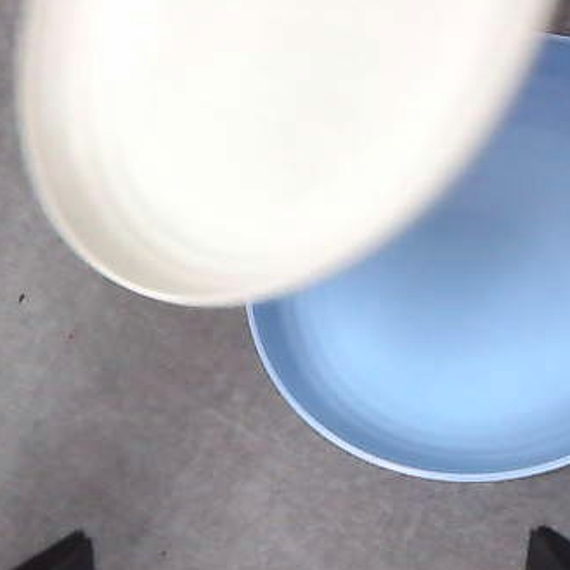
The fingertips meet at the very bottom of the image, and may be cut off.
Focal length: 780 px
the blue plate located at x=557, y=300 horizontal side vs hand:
Right.
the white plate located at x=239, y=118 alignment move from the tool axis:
1.0 in to the left / 2.1 in up.
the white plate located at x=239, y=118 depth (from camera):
10.8 in.
